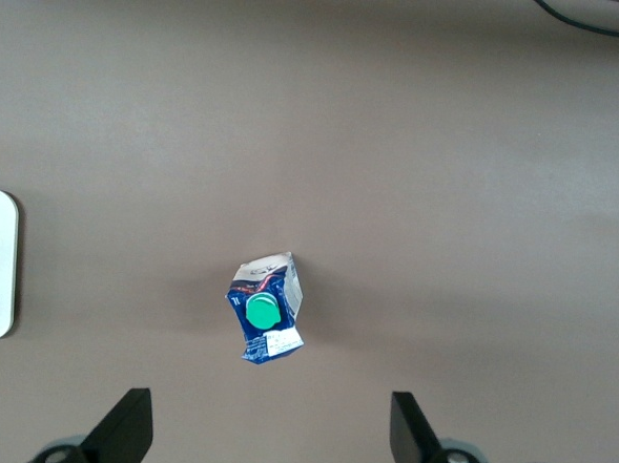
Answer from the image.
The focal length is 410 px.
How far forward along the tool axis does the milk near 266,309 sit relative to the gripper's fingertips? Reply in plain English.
Ignoring sideways offset, the milk near 266,309 is ahead of the fingertips along the gripper's axis by 22.3 cm.
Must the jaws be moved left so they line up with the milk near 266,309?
yes
